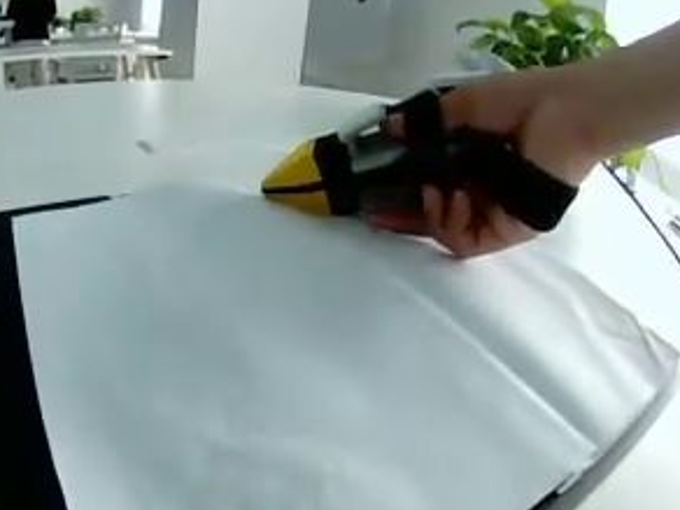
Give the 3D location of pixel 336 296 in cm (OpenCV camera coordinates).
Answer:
(-0.2, 2.0, 23.8)

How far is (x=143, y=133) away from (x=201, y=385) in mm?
419

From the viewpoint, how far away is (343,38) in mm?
3424

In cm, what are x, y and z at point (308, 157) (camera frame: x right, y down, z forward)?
(-1.9, -6.4, 32.1)

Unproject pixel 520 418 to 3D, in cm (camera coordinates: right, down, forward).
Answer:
(7.8, 6.2, 18.6)

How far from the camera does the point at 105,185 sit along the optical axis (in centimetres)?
34.3

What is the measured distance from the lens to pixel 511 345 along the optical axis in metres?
0.233

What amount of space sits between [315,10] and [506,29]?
10.218ft

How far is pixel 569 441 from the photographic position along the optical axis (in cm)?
18.0

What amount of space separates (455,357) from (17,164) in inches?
15.43

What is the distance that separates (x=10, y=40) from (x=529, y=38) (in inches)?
173.03

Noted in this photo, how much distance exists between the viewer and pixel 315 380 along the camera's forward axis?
0.182 m

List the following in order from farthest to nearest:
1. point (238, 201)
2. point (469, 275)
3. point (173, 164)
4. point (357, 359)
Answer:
point (173, 164) → point (238, 201) → point (469, 275) → point (357, 359)

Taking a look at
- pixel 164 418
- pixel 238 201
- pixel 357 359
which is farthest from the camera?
pixel 238 201

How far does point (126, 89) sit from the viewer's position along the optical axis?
0.813m

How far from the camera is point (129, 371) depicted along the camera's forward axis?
165 mm

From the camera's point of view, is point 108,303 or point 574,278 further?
point 574,278

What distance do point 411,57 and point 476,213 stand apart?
10.204ft

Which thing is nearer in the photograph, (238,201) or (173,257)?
(173,257)

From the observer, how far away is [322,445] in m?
0.154

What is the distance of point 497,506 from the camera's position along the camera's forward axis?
5.68 inches

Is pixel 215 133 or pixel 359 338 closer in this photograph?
pixel 359 338

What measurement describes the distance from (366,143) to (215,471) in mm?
226
